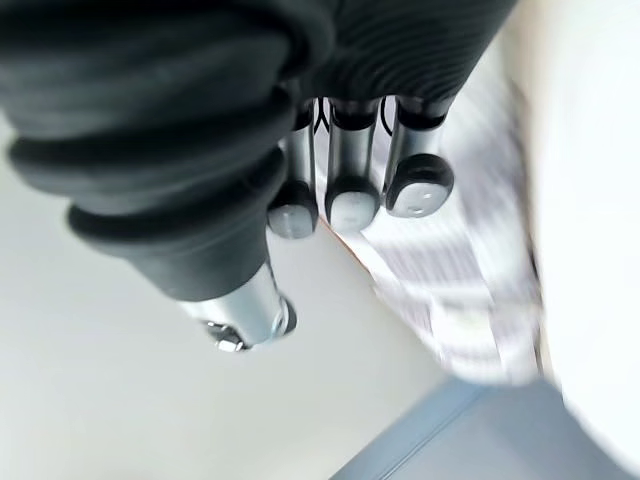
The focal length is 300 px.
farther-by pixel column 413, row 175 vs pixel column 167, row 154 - 5.4 centimetres
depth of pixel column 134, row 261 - 7.2 centimetres
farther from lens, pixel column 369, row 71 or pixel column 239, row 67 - pixel column 369, row 71
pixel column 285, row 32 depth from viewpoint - 5.4 centimetres
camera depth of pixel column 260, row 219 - 7.6 centimetres
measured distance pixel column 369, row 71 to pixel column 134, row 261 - 7.5 centimetres
